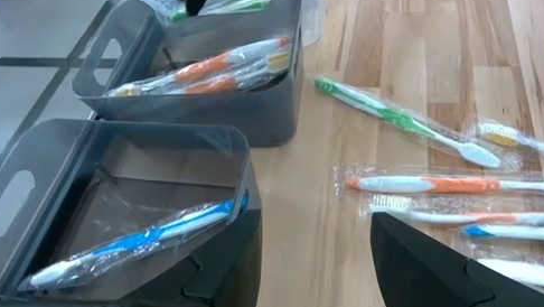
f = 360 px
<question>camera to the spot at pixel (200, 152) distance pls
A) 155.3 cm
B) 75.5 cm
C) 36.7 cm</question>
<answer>C)</answer>
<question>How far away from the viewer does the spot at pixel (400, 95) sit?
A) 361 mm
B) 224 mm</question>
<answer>A)</answer>
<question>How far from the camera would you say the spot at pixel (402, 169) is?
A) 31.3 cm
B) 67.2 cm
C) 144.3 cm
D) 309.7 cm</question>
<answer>A)</answer>
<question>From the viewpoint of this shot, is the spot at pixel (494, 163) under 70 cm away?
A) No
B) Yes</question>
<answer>B)</answer>
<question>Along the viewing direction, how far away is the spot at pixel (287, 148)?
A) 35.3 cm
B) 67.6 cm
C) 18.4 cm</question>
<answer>A)</answer>
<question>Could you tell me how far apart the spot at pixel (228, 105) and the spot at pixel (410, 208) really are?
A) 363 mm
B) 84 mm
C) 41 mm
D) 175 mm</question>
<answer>D)</answer>
